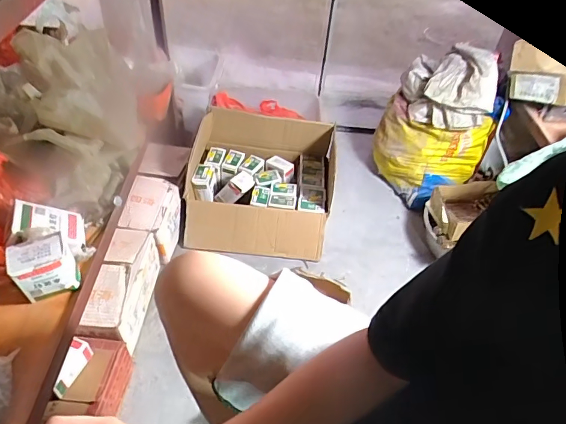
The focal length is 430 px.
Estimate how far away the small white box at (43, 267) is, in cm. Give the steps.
Endpoints: (9, 277), (74, 257)
Real size: about 10.0 cm
Size in the image = sqrt((74 - 9)^2 + (277 - 257)^2) = 68 px
Distance from the camera = focal length * real size / size in the image = 430 * 10.0 / 68 = 63.2 cm
